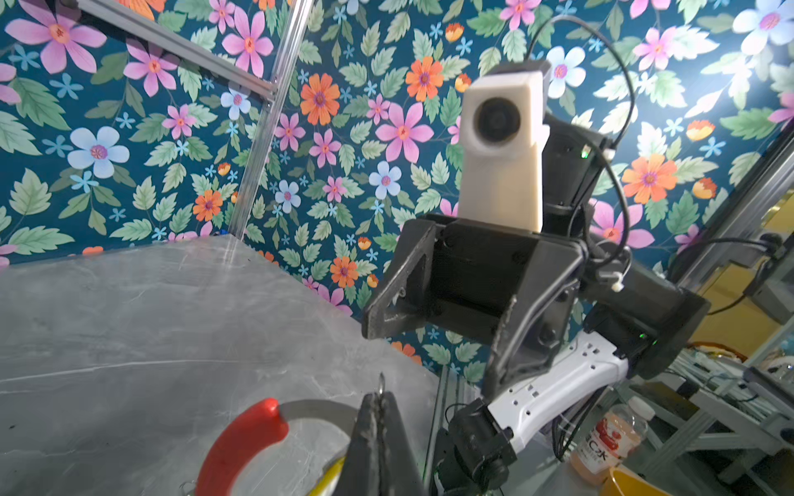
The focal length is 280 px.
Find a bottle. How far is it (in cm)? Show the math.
Position in the image: (618, 432)
Opposite edges: (581, 476), (645, 402)
Size in pixels = sqrt((645 - 581)**2 + (476 - 402)**2) = 98 px
True size ~ 19.8 cm
Depth = focal length * true size / size in pixels = 280 * 19.8 / 98 = 56.6 cm
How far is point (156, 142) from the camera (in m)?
0.571
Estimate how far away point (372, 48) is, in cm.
67.3
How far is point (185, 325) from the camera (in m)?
0.487
